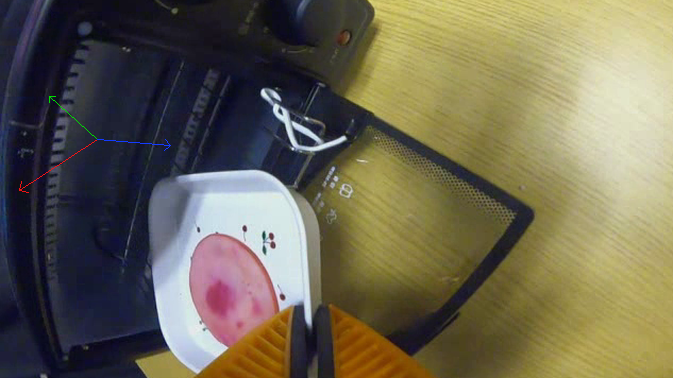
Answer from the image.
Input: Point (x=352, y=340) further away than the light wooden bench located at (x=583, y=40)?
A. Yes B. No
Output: B.
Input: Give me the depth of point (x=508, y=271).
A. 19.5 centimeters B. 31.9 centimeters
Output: A.
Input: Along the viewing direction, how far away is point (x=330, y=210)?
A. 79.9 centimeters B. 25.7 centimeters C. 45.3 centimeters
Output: B.
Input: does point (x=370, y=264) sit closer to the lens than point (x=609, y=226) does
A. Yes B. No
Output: B.
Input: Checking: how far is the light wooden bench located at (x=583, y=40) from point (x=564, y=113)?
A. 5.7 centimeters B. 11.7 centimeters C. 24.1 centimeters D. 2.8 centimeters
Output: A.
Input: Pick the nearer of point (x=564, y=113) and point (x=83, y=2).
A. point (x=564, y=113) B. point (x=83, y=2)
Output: B.
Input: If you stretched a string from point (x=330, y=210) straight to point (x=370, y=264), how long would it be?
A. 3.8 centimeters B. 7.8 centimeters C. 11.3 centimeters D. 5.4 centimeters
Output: D.
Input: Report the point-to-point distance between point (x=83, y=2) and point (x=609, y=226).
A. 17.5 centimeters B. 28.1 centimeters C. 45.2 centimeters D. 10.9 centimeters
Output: B.
